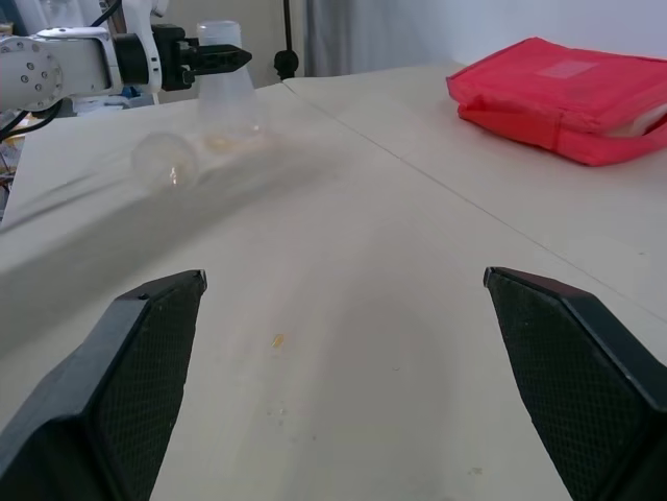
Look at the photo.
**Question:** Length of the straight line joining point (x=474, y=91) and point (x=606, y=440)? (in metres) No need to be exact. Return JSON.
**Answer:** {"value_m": 0.56}

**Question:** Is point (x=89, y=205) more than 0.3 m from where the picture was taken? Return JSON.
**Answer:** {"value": true}

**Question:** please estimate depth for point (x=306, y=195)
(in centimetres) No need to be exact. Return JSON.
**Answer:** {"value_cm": 42}

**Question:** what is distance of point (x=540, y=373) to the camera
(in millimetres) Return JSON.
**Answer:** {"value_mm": 78}

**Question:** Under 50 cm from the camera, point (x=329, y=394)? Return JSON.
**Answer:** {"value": true}

